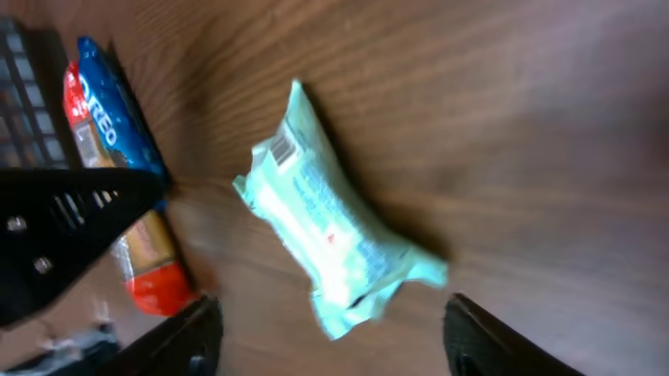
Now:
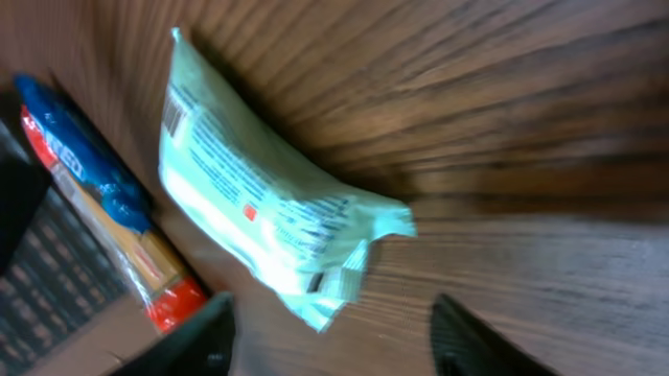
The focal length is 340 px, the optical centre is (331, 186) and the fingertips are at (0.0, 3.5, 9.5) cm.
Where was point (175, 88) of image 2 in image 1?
[291, 129]
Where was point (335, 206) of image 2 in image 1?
[399, 252]
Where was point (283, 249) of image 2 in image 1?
[350, 272]
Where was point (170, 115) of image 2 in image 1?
[283, 148]
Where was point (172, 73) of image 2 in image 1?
[289, 116]
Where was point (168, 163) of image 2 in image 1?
[266, 181]
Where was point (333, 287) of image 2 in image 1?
[367, 307]
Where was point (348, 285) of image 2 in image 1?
[376, 307]
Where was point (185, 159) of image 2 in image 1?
[286, 184]
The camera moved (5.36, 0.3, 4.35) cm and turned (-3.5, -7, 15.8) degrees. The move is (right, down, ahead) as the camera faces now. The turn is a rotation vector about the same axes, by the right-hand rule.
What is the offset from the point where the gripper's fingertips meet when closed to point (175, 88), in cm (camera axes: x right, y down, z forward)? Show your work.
Match in image 1: (291, 129)
Lens distortion: small
Without the rotation = (291, 129) rotated by (3.5, 7, -15.8) degrees = (315, 116)
Shift in x = 315 - 175 = 140 px
Pixels from centre = 315 - 331 = -16 px
Depth = (focal length × move right - pixels from centre × move ahead) / shift = (340 × 5.36 - (-16) × 4.35) / 140 = (1822.4 - (-69.6)) / 140 = 1892 / 140 = 13.5 cm
Right of the camera = (x - centre x) × depth / focal length = (175 - 331) × 13.5 / 340 = -6.2 cm
Down from the camera = (y - centre y) × depth / focal length = (88 - 186) × 13.5 / 340 = -3.9 cm
From the fingertips = (right, down, depth) - fingertips = (-6.2, -3.9, 13.5) - (0.0, 3.5, 9.5) = (-6.2, -7.4, 4.0) cm
Between the fingers? no
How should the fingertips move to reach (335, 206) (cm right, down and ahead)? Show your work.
Match in image 1: (399, 252)
Lens distortion: small
Without the rotation = (399, 252) rotated by (3.5, 7, -15.8) degrees = (455, 206)
Shift in x = 455 - 335 = 120 px
Pixels from centre = 455 - 331 = 124 px
Depth = (focal length × move right - pixels from centre × move ahead) / shift = (340 × 5.36 - 124 × 4.35) / 120 = (1822.4 - 539.4) / 120 = 1283 / 120 = 10.7 cm
Right of the camera = (x - centre x) × depth / focal length = (335 - 331) × 10.7 / 340 = 0.1 cm
Down from the camera = (y - centre y) × depth / focal length = (206 - 186) × 10.7 / 340 = 0.6 cm
From the fingertips = (right, down, depth) - fingertips = (0.1, 0.6, 10.7) - (0.0, 3.5, 9.5) = (0.1, -2.9, 1.2) cm
Between the fingers? no
